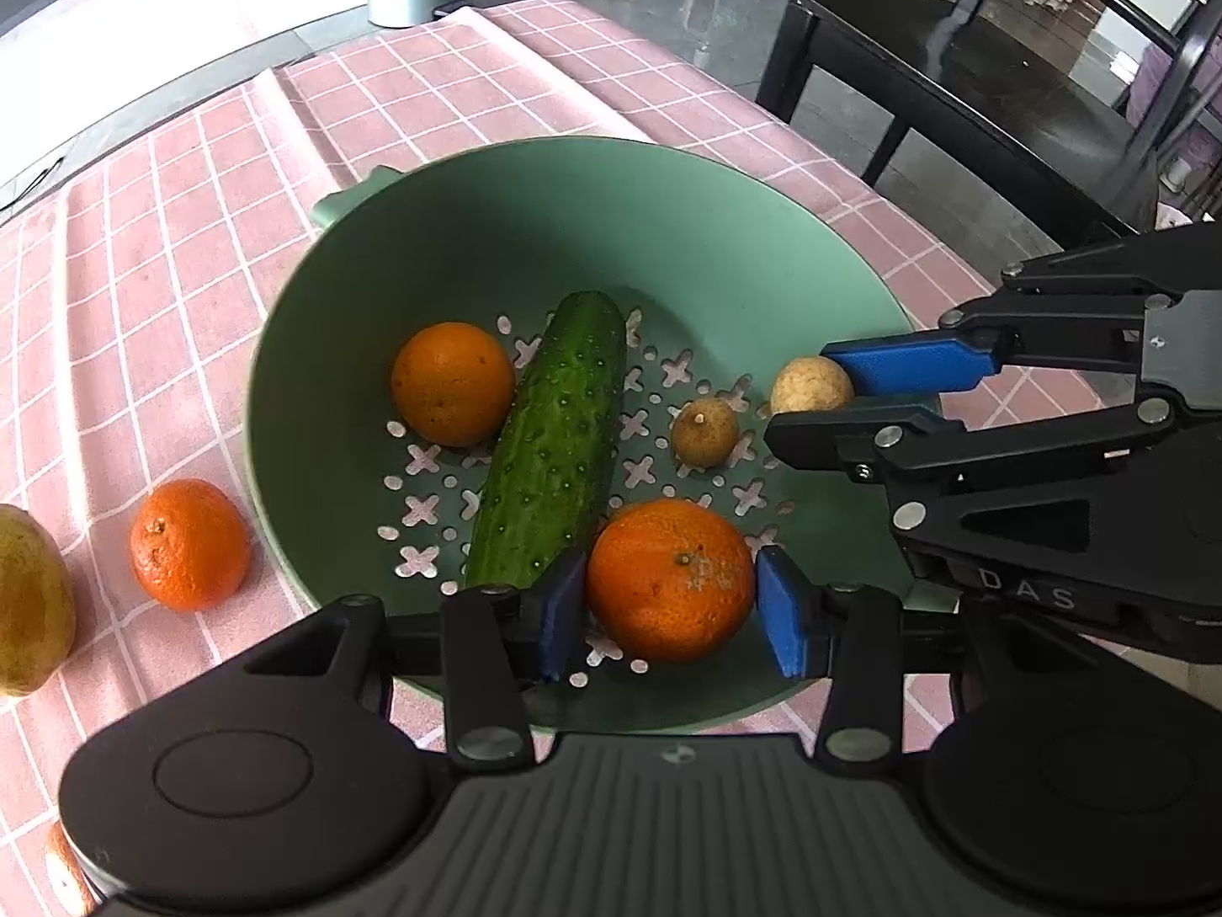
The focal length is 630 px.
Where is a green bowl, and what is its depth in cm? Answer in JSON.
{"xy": [354, 322], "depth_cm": 18.4}
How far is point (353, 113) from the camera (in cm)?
32.8
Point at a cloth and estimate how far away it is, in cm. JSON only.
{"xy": [151, 411], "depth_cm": 20.2}
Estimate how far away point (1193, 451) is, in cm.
8.6
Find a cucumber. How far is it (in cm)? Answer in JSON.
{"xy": [555, 446], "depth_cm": 19.1}
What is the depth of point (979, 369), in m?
0.159
